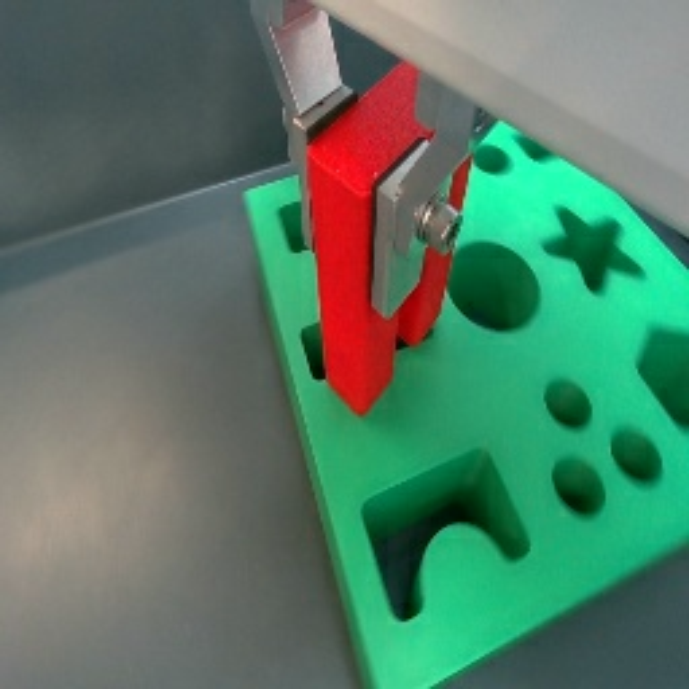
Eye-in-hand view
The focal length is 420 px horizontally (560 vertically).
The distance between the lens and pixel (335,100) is 128 mm.
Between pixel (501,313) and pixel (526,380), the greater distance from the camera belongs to pixel (501,313).
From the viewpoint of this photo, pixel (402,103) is 131 mm away.
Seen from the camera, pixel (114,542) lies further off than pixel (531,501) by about 41 mm.
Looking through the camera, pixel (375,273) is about 136 mm away.
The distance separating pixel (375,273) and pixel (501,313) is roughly 168 mm.
